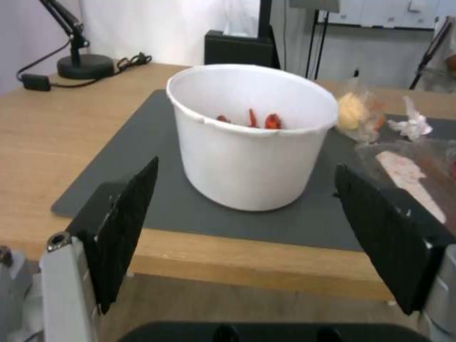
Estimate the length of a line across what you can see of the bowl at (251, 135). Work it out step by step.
Actual size: about 21.8 cm
Endpoints: (251, 65), (251, 210)
Size in the image = 210 - 65 = 145 px
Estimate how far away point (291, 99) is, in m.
0.380
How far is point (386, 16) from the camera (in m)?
2.586
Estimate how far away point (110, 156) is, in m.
0.349
